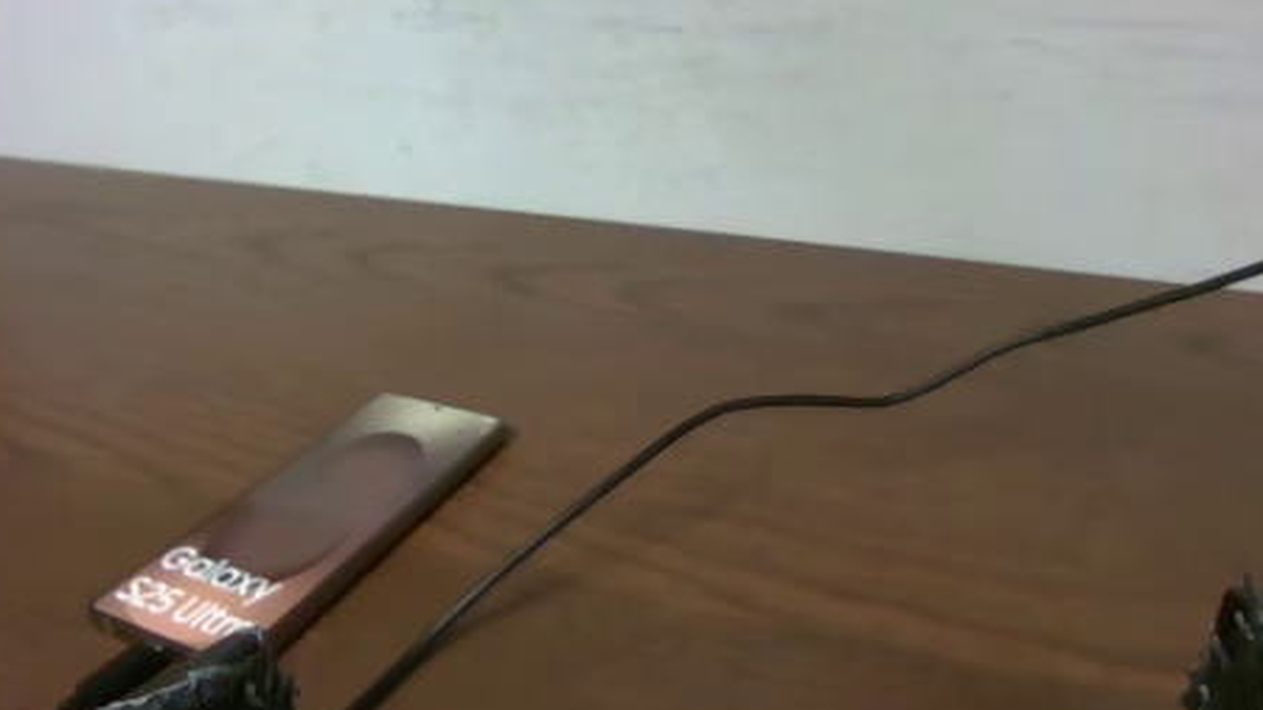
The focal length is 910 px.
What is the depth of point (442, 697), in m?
0.300
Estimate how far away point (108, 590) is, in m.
0.346
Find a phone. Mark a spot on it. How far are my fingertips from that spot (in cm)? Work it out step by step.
Where the fingertips would meet: at (716, 689), depth ≈ 9.5 cm
Phone: at (282, 551), depth ≈ 35.0 cm
Forward = object depth − fingertip depth = 35.0 − 9.5 = 25.5 cm
Right of the fingertips ≈ -16.8 cm
Down from the fingertips ≈ 4.1 cm
Distance = √(forward² + right² + down²) = √(25.5² + (-16.8)² + 4.1²) = 30.8 cm
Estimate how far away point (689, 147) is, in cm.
61.6
